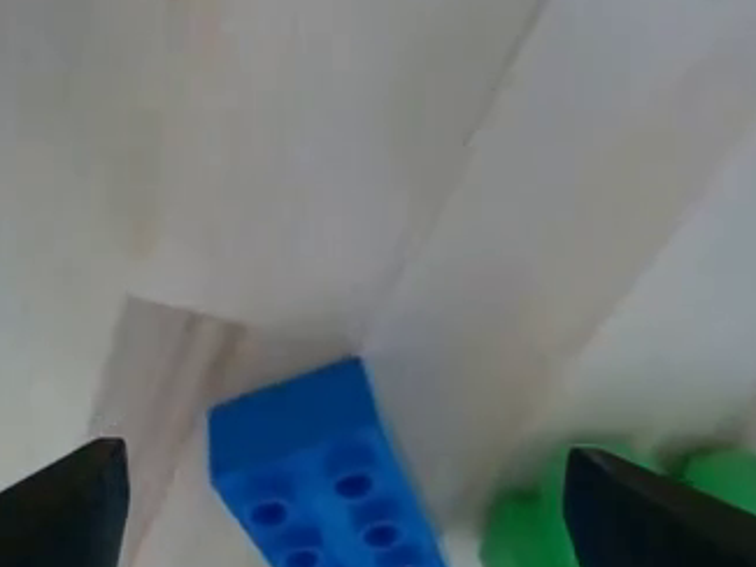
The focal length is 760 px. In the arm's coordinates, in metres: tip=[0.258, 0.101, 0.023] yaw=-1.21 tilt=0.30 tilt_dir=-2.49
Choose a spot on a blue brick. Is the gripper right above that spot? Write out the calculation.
Blue brick: at (331, 503)
Going straight down, the gripper lands at: (319, 323)
Offset right in the image: about 0.001 m
Offset up in the image: about -0.026 m
Image right, in the arm's axes = (cos(yaw), sin(yaw)) = (cos(-1.21), sin(-1.21)) = (0.353, -0.936)
Image up, in the arm's axes = (-sin(yaw), cos(yaw)) = (0.936, 0.353)
Move = offset right * image right + offset up * image up = 0.001 * (0.353, -0.936) + (-0.026) * (0.936, 0.353) = (-0.024, -0.010) m
Target = tip + move = (0.258, 0.101) + (-0.024, -0.010) = (0.234, 0.091) m
Length of the move = sqrt((-0.024)^2 + (-0.010)^2) = 0.026 m
Lined up (within 0.02 m)? 0.026 >= 0.02, so no
